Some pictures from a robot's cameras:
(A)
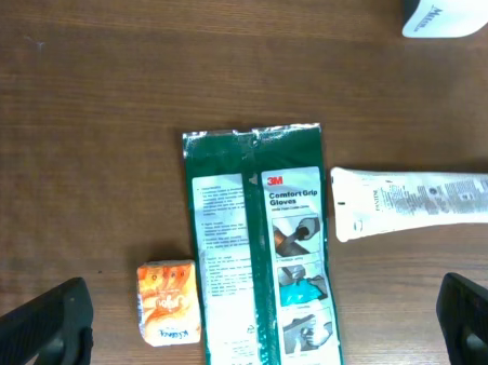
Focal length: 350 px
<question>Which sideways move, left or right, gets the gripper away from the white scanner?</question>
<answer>left</answer>
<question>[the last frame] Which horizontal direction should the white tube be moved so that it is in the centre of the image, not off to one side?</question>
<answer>left</answer>
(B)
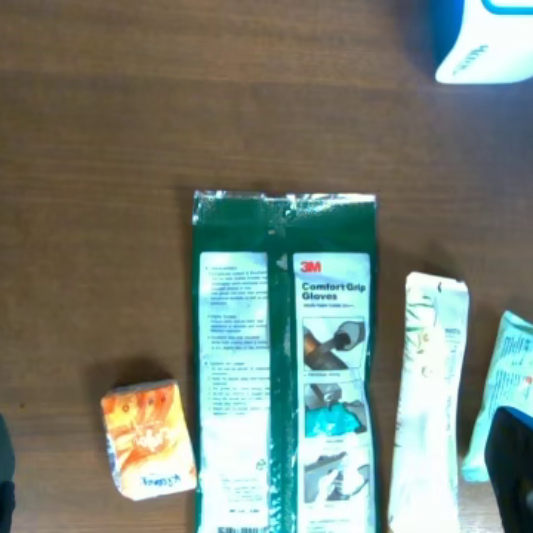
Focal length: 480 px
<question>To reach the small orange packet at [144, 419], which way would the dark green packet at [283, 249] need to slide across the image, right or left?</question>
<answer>left</answer>
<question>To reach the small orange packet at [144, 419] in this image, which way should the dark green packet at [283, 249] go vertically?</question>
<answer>down</answer>
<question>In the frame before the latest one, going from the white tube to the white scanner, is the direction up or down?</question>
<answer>up</answer>
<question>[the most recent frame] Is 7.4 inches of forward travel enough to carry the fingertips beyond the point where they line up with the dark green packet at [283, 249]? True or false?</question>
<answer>false</answer>
